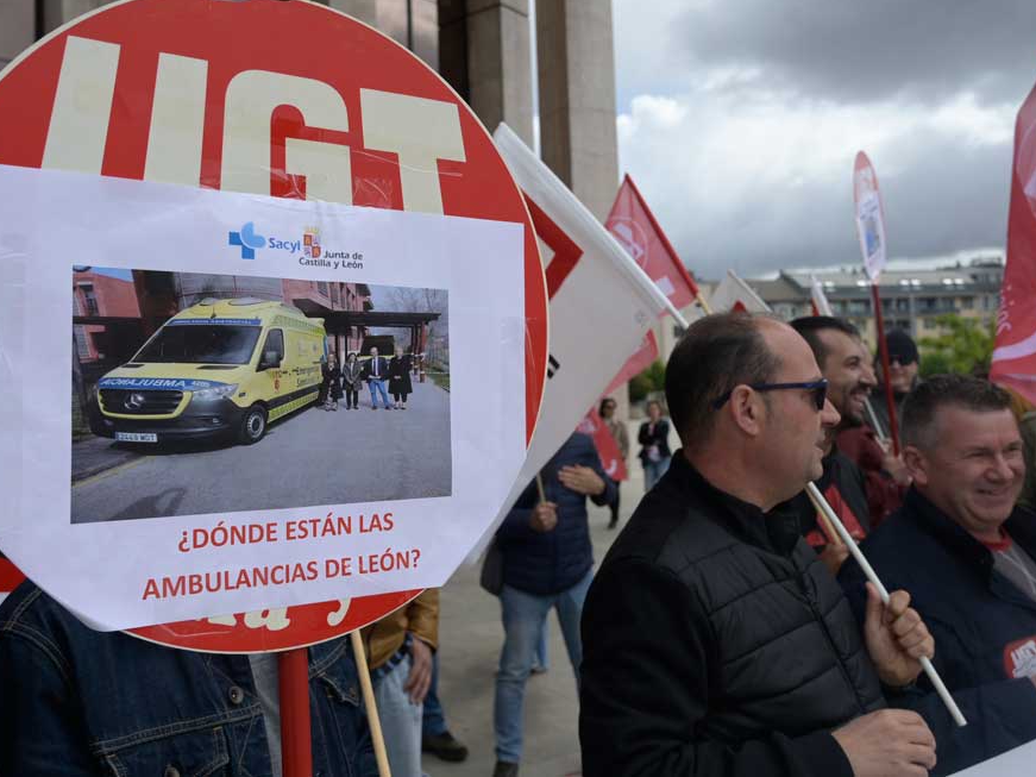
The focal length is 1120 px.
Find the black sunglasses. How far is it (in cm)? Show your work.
Position in the image: (765, 387)
Endpoints: (711, 402), (828, 388)
Apparent span = √((828 − 711)² + (402 − 388)²) = 118 px
Actual span ≈ 14.2 cm
Distance from the camera = focal length × actual span / apparent span = 1120 × 14.2 / 118 = 134.8 cm
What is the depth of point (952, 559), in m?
1.55
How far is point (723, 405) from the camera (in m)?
1.34
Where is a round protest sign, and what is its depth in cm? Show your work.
Position in the image: (226, 323)
Endpoints: (89, 14), (369, 620)
Apparent span = √((369 − 89)² + (620 − 14)²) = 668 px
Actual span ≈ 54.2 cm
Distance from the camera = focal length × actual span / apparent span = 1120 × 54.2 / 668 = 90.9 cm
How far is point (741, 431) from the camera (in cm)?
132.3
